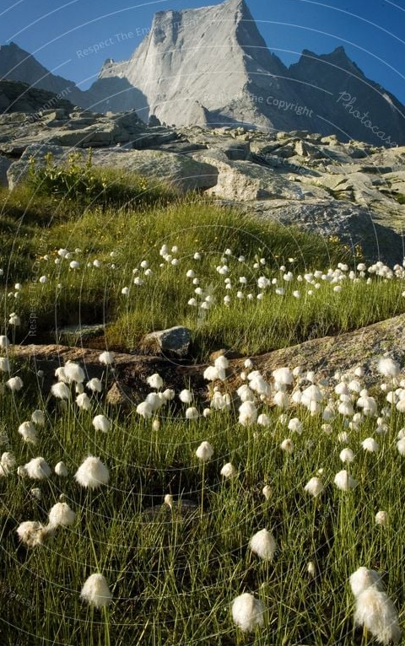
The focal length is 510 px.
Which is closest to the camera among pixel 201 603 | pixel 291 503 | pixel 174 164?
pixel 201 603

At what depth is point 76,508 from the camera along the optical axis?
8.57ft

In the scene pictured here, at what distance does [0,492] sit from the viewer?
114 inches

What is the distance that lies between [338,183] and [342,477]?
732 inches

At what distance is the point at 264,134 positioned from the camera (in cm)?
4132

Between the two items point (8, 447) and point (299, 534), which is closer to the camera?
point (299, 534)

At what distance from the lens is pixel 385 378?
434 cm

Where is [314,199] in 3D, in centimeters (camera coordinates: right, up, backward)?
(270, 299, -1245)

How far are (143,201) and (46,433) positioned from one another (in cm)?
918

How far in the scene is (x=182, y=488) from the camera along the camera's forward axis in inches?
120

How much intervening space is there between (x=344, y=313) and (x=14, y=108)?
99.6 feet

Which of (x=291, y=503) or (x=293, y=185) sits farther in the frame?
(x=293, y=185)

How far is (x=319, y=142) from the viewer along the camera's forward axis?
4280 centimetres

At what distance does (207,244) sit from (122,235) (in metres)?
1.66

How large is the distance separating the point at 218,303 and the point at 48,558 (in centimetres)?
517

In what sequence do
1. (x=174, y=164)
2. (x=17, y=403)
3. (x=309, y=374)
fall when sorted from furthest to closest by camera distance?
(x=174, y=164)
(x=17, y=403)
(x=309, y=374)

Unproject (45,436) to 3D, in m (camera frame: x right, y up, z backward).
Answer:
(-1.03, -0.74, -3.37)

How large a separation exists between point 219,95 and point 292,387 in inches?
462

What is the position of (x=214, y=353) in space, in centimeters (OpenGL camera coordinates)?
(13, -33, -545)

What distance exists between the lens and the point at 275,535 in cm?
255

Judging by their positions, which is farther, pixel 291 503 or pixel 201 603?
pixel 291 503

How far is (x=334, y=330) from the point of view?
19.7ft

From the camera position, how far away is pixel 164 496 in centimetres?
299
